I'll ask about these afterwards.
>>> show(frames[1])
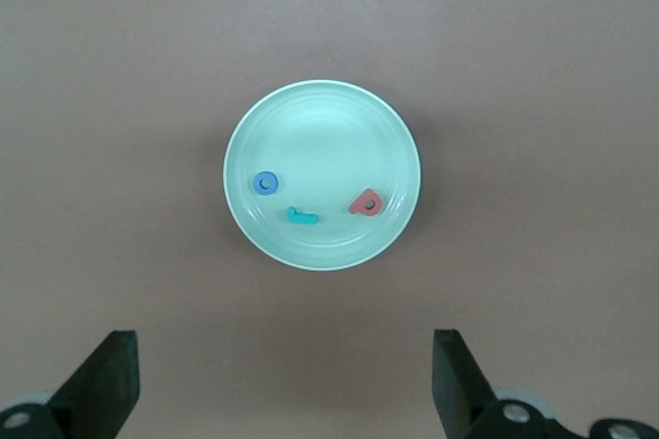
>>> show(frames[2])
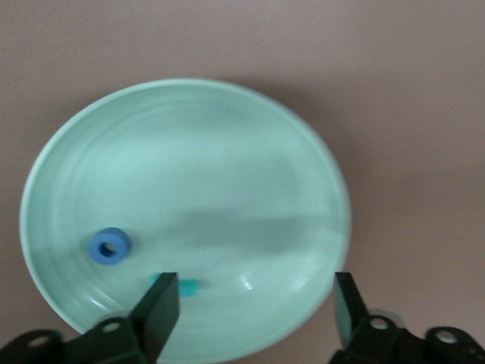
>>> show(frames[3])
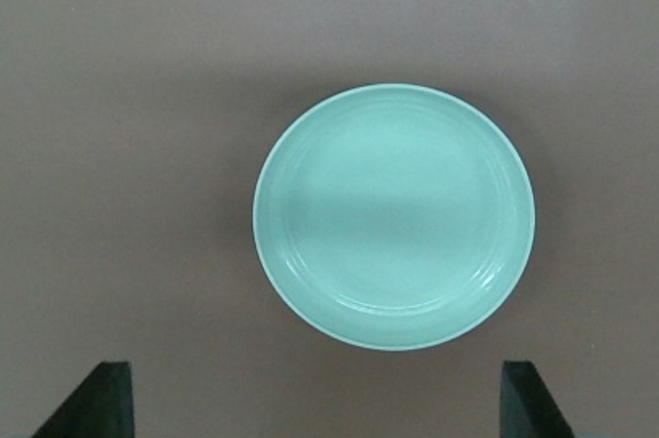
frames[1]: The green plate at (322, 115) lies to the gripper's right.
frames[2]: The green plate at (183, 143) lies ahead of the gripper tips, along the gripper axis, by 5.9 centimetres.
